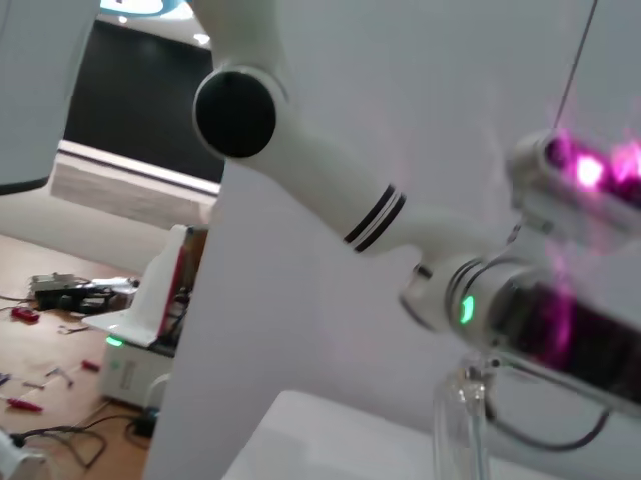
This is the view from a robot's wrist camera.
Tell me the distance from the camera to the spot at [62, 329]. Measure in feet.
8.5

Along the viewing direction, how far away is the spot at [424, 148]? Measure in feet.
2.4

Give the depth of the spot at [107, 109] relative to the camera. Measure in feet.
13.3

Has the spot at [131, 69] got more than 6 feet of space between it and the camera?
yes

Compare the depth of the spot at [212, 395] and the spot at [151, 272]. Which is farther?
spot at [151, 272]

How far is the spot at [512, 54] from me, looking through this camera? Measure in feet.
2.3

